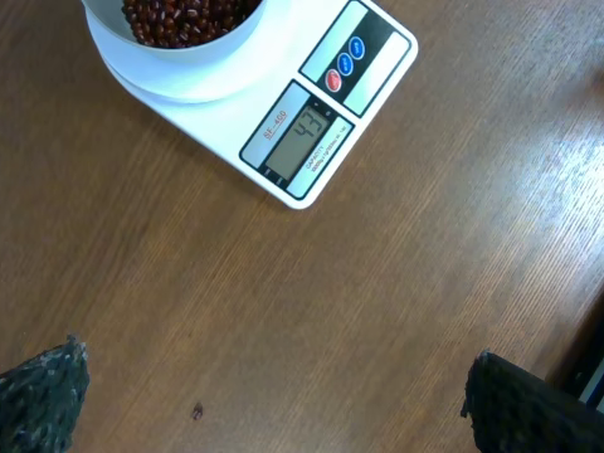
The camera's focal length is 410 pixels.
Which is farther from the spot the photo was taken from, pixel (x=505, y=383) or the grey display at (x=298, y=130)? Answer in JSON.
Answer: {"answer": "grey display at (x=298, y=130)"}
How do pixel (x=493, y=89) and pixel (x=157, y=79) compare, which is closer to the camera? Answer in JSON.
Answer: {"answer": "pixel (x=157, y=79)"}
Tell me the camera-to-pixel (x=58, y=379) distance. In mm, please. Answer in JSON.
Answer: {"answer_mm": 81}
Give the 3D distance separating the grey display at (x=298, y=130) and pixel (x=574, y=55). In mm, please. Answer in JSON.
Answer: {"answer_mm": 220}
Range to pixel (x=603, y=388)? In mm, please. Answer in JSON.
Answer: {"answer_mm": 292}
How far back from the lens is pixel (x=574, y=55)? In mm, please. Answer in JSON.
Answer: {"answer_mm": 318}
